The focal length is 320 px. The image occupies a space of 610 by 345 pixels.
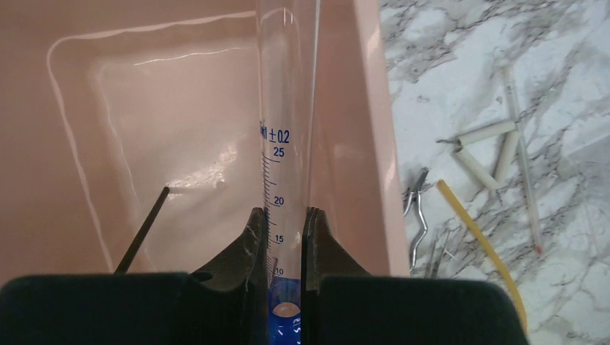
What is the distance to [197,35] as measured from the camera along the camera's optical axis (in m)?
0.243

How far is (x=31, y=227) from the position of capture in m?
0.178

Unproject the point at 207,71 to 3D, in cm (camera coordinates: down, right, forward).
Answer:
(-8.4, -8.2, 26.6)

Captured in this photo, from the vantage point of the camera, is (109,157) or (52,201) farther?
(109,157)

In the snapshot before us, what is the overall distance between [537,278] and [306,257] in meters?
0.373

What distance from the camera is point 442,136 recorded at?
303 millimetres

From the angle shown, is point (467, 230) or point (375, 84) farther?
point (467, 230)

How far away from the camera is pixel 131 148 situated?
0.879ft

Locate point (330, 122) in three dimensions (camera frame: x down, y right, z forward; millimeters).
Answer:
(-34, 17, 219)

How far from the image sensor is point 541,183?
325 millimetres

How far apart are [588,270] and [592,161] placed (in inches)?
4.98

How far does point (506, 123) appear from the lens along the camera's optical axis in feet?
1.005

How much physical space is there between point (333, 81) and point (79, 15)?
15.8 cm

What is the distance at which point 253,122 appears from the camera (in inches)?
10.88

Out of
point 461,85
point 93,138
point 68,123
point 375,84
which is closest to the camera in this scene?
point 375,84

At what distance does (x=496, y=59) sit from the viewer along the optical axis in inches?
11.73

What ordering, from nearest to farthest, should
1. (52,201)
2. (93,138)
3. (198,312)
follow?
(198,312) → (52,201) → (93,138)

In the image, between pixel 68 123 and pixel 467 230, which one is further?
pixel 467 230

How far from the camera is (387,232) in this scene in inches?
6.12

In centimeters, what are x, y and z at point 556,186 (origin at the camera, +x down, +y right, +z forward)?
(1.5, 26.6, 32.7)

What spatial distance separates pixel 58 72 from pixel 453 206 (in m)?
0.351

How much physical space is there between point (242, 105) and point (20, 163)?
15.3cm

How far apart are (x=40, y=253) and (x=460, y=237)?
0.344m
